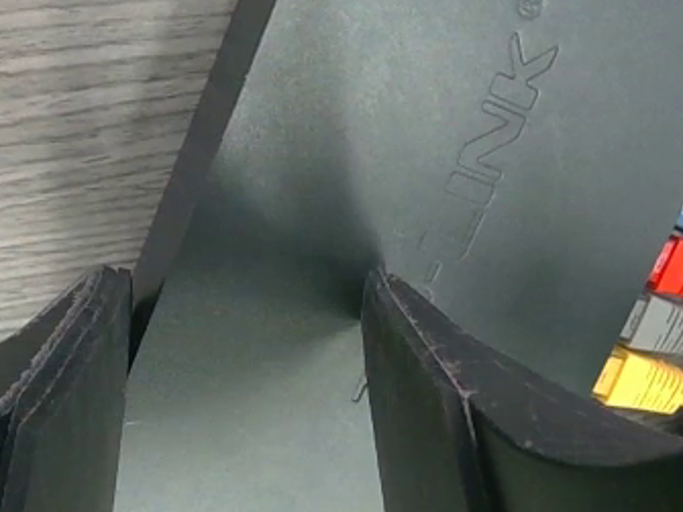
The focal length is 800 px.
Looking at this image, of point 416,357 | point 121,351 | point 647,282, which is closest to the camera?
point 416,357

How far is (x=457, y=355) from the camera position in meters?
0.102

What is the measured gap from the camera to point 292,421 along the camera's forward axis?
0.158 metres

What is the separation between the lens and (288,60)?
0.434ft

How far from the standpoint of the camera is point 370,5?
13.3 cm

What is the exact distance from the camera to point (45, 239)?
0.153m

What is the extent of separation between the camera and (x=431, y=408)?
0.093 metres

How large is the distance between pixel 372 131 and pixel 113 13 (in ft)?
0.174

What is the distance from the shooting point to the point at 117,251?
6.26 inches

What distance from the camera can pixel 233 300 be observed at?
144 millimetres

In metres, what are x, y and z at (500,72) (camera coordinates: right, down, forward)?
(0.029, -0.033, 0.146)

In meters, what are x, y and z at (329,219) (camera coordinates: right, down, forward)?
(-0.002, -0.007, 0.145)

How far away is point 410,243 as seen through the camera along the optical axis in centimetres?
15.3

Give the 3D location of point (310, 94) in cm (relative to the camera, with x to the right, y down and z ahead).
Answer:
(-0.5, -2.8, 13.6)

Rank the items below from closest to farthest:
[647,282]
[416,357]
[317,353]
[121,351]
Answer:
[416,357]
[121,351]
[317,353]
[647,282]

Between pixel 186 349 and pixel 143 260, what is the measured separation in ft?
0.075

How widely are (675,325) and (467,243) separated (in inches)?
2.69

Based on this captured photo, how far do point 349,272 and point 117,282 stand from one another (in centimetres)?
4.3

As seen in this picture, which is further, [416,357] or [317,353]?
[317,353]

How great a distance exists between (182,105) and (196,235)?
0.101 ft

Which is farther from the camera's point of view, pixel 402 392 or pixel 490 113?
pixel 490 113

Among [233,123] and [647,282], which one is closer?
[233,123]
